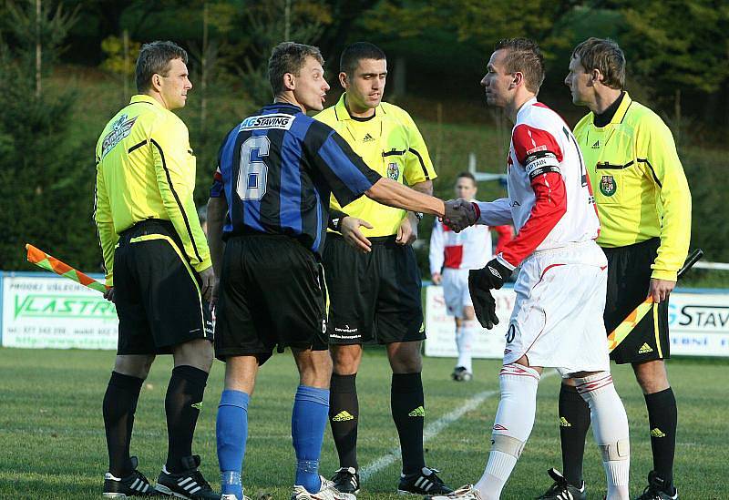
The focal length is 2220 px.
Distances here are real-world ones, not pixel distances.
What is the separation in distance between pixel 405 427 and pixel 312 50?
2.79m

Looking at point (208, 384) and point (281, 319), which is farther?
point (208, 384)

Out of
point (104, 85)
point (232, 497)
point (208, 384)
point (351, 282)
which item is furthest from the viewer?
point (104, 85)

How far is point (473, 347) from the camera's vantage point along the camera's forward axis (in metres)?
38.2

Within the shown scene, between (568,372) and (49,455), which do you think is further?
(49,455)

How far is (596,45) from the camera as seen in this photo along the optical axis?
40.2 feet

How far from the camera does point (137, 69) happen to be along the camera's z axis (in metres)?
13.0

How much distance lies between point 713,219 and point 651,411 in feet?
137

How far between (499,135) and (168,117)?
219ft

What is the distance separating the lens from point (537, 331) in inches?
417

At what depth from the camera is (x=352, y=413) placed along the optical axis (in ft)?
44.0

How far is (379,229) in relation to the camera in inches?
536

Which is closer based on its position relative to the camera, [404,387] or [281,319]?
[281,319]

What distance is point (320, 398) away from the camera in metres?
11.5

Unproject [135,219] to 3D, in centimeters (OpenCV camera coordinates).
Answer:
(-127, -17, 1234)

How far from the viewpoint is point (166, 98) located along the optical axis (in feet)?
42.2

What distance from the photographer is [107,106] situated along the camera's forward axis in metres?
61.7

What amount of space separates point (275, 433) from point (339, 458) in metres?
3.81

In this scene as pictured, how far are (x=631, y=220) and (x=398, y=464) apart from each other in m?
2.96

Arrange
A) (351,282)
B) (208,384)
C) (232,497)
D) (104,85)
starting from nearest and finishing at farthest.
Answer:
(232,497), (351,282), (208,384), (104,85)

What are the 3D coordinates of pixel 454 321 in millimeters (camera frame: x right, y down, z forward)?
(1550, 1243, 38406)

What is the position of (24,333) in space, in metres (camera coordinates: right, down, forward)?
(-5.85, 1.44, 38.22)

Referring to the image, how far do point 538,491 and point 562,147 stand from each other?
2926mm
